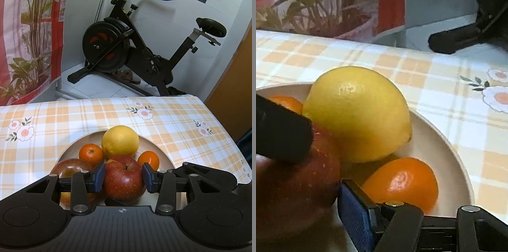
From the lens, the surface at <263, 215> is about 4.6 inches away.
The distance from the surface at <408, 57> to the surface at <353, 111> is 6.4 inches.
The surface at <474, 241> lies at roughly 3.1 inches from the camera.
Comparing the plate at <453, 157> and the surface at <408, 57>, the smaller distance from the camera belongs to the plate at <453, 157>.
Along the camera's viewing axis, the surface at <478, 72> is 12.0 inches out.
